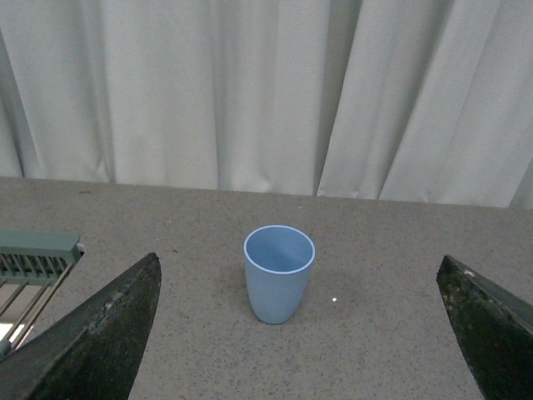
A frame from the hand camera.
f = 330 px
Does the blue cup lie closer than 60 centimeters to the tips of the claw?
yes

